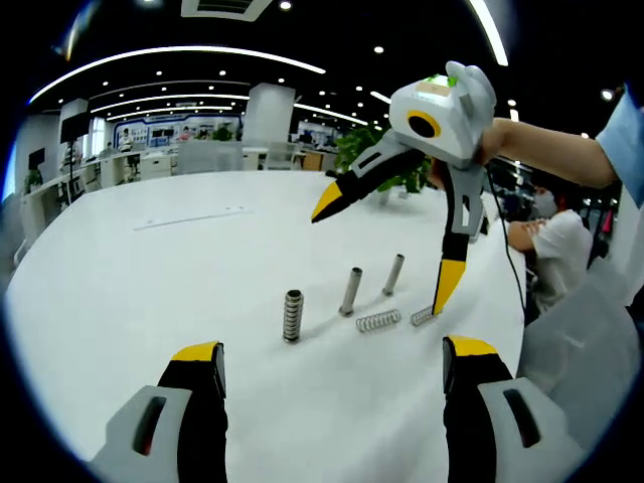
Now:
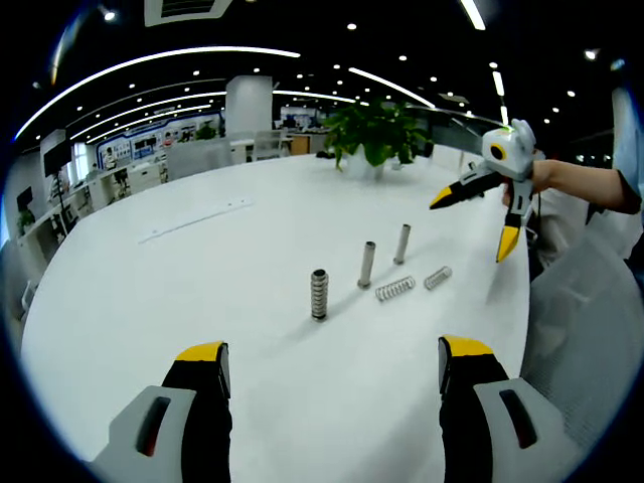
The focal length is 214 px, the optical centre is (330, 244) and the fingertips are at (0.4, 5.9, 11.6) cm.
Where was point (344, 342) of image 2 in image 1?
[314, 370]
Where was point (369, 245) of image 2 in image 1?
[355, 271]
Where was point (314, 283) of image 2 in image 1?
[288, 303]
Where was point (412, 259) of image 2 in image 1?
[401, 291]
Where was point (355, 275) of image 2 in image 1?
[338, 300]
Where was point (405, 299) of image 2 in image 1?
[388, 333]
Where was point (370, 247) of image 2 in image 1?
[356, 273]
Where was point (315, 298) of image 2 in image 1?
[288, 319]
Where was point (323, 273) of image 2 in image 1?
[298, 294]
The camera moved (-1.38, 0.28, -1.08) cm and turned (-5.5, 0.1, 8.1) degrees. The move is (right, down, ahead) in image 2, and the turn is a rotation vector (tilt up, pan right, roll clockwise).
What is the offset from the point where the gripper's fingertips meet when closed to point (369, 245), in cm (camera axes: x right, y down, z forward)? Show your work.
Same point in image 1: (355, 271)
Lens distortion: small
Without the rotation = (355, 271) rotated by (5.5, -0.1, -8.1) degrees = (357, 247)
Shift in x = 357 - 369 = -12 px
Pixels from centre = 357 - 330 = 27 px
Depth = (focal length * move right - pixels from centre * move ahead) / shift = (214 * (-1.38) - 27 * (-1.08)) / (-12) = (-295.32 - (-29.16)) / (-12) = -266.16 / (-12) = 22.2 cm
Right of the camera = (x - centre x) * depth / focal length = (369 - 330) * 22.2 / 214 = 4.0 cm
Down from the camera = (y - centre y) * depth / focal length = (245 - 244) * 22.2 / 214 = 0.1 cm
From the fingertips = (right, down, depth) - fingertips = (4.0, 0.1, 22.2) - (0.4, 5.9, 11.6) = (3.6, -5.8, 10.6) cm
If I closed now, would that point be between the fingertips? no
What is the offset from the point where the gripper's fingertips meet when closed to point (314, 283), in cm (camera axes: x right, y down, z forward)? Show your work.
Same point in image 1: (288, 303)
Lens distortion: small
Without the rotation = (288, 303) rotated by (5.5, -0.1, -8.1) degrees = (296, 287)
Shift in x = 296 - 314 = -18 px
Pixels from centre = 296 - 330 = -34 px
Depth = (focal length * move right - pixels from centre * move ahead) / shift = (214 * (-1.38) - (-34) * (-1.08)) / (-18) = (-295.32 - 36.72) / (-18) = -332.04 / (-18) = 18.4 cm
Right of the camera = (x - centre x) * depth / focal length = (314 - 330) * 18.4 / 214 = -1.4 cm
Down from the camera = (y - centre y) * depth / focal length = (283 - 244) * 18.4 / 214 = 3.4 cm
From the fingertips = (right, down, depth) - fingertips = (-1.4, 3.4, 18.4) - (0.4, 5.9, 11.6) = (-1.8, -2.5, 6.8) cm
If I closed now, would that point be between the fingertips? no
